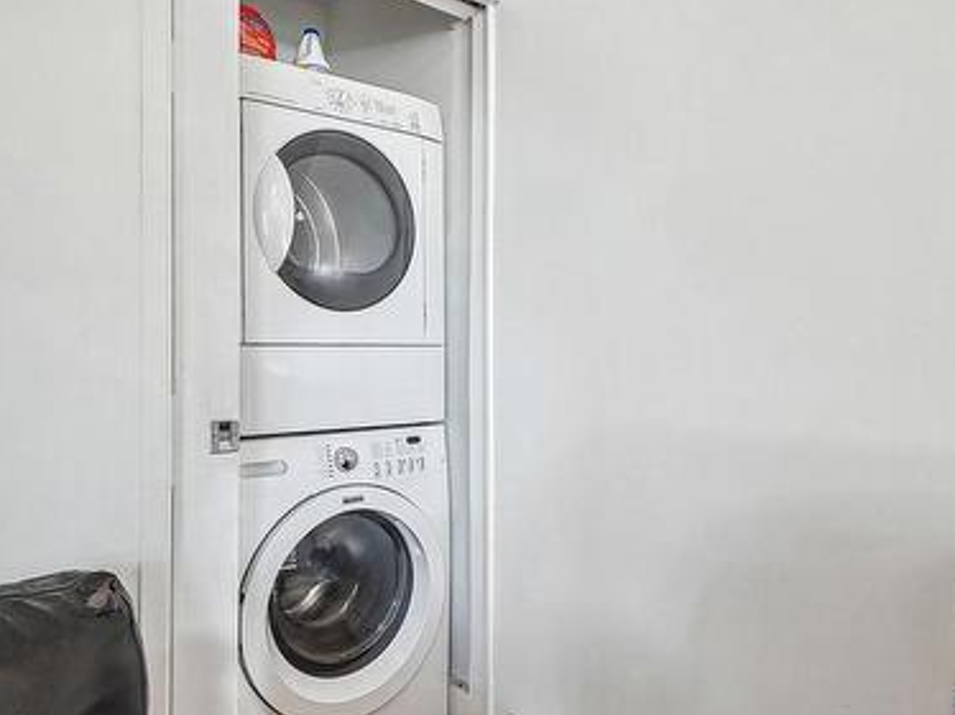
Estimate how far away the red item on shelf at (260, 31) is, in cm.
169.4
